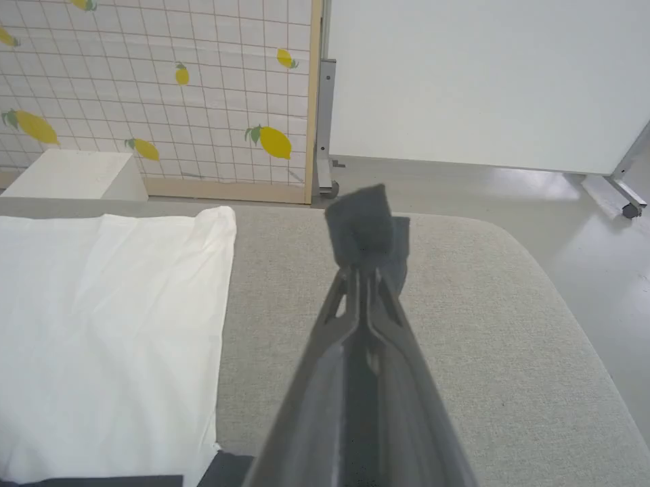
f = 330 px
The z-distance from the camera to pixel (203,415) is 25.9cm.
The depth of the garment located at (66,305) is 31.0cm.
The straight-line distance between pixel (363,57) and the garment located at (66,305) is 83.9cm.
